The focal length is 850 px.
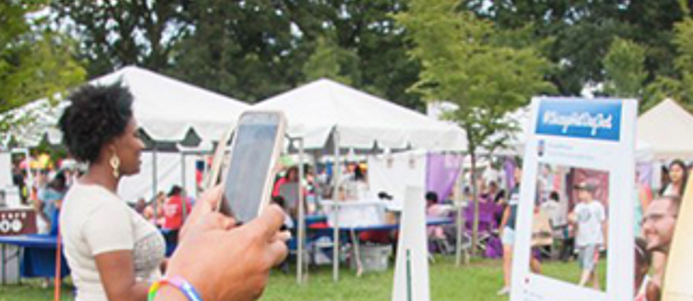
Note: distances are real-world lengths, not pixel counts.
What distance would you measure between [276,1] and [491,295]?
29883 millimetres

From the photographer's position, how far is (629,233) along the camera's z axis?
3.72 metres

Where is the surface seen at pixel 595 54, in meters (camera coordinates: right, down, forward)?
(12.98, -4.97, 44.36)

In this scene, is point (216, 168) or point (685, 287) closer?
point (216, 168)

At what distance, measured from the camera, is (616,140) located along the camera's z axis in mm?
3882

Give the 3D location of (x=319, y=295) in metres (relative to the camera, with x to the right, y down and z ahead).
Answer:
(-0.39, 2.11, 12.28)

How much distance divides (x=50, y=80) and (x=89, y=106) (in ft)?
25.0

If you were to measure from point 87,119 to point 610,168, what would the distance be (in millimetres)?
2395

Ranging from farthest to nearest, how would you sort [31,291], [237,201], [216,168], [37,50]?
[31,291]
[37,50]
[216,168]
[237,201]

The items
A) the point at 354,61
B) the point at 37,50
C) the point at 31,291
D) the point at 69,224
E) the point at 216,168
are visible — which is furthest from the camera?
the point at 354,61

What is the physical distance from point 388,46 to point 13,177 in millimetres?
21055

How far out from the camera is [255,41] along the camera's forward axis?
3957cm

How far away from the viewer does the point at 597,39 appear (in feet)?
145

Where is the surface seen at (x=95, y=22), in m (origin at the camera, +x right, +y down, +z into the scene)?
(-11.21, -5.70, 38.88)

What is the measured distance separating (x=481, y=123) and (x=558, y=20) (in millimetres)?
31908

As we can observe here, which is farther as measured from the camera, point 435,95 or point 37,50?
point 435,95

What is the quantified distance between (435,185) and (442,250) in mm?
5348

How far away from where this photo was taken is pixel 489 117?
18.0 m

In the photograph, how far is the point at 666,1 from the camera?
150ft

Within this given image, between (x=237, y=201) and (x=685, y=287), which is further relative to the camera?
(x=685, y=287)

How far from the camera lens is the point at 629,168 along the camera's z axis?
379 cm

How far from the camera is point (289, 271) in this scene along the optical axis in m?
14.9

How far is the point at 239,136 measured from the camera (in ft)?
7.31
